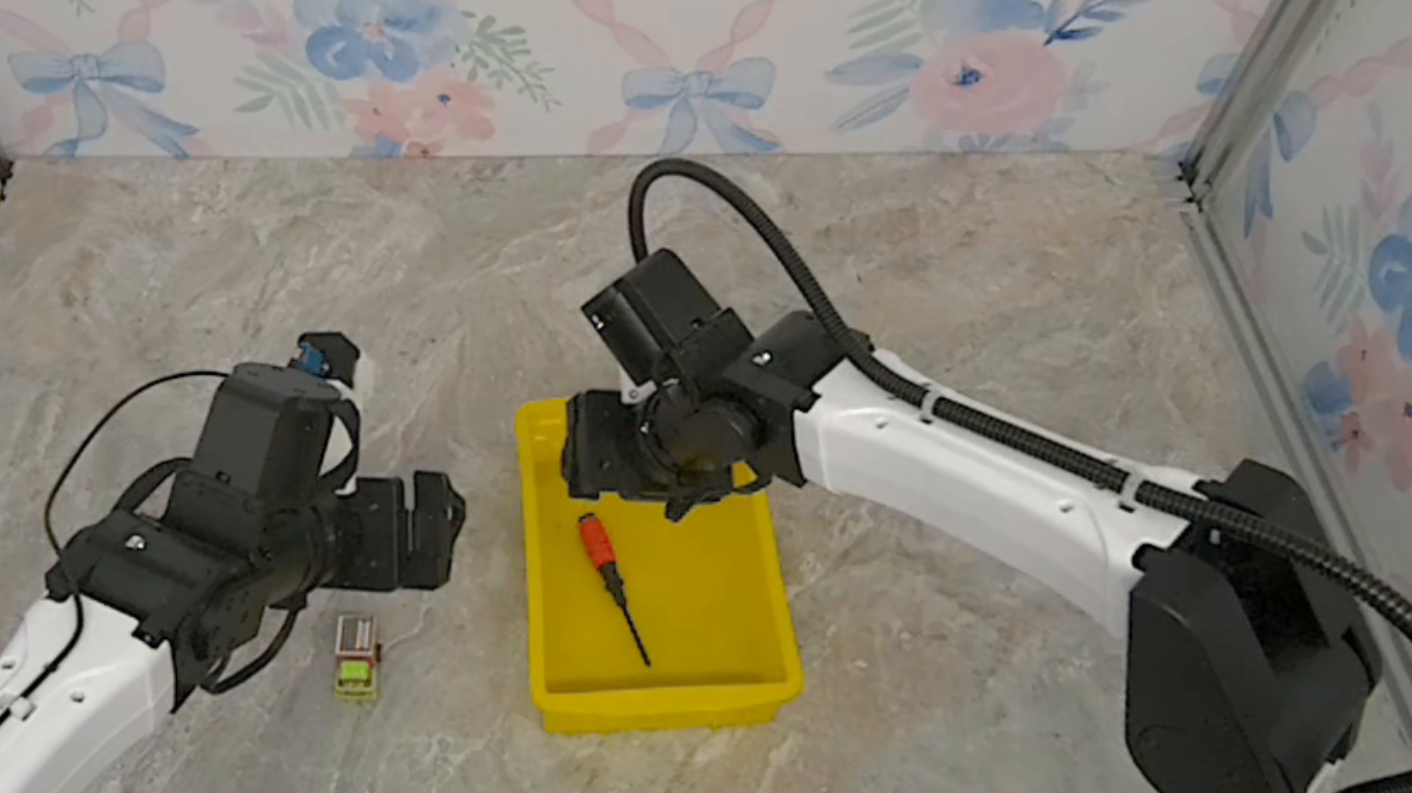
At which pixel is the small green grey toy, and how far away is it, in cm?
(358, 645), 88.9 cm
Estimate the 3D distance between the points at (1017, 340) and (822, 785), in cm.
43.8
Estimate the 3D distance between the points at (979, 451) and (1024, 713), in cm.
42.7
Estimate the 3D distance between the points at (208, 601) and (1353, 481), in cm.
96.5
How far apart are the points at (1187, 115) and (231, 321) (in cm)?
92.0
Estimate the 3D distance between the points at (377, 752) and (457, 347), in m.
0.349
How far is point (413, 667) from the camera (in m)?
0.916
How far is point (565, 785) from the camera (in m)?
0.865
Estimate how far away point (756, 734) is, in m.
0.885
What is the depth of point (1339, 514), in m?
1.046
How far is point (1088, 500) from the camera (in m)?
0.528
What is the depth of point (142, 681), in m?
0.532
